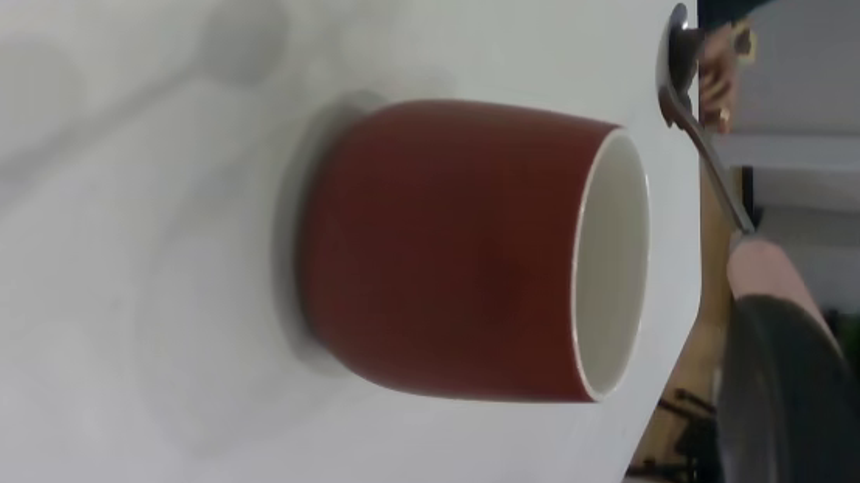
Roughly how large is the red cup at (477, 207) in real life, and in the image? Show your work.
True size ≈ 8.6 cm
Endpoints: (458, 396), (488, 104)
Size in pixels = √((488 − 458)² + (396 − 104)²) = 294 px
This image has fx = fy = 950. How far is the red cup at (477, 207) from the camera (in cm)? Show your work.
Distance = focal length × true size ÷ size in pixels = 950 × 8.6 ÷ 294 = 27.8 cm
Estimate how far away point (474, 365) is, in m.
0.262
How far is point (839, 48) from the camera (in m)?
3.270
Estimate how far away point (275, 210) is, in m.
0.283
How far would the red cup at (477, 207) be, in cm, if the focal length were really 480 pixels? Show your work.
Distance = focal length × true size ÷ size in pixels = 480 × 8.6 ÷ 294 = 14.0 cm
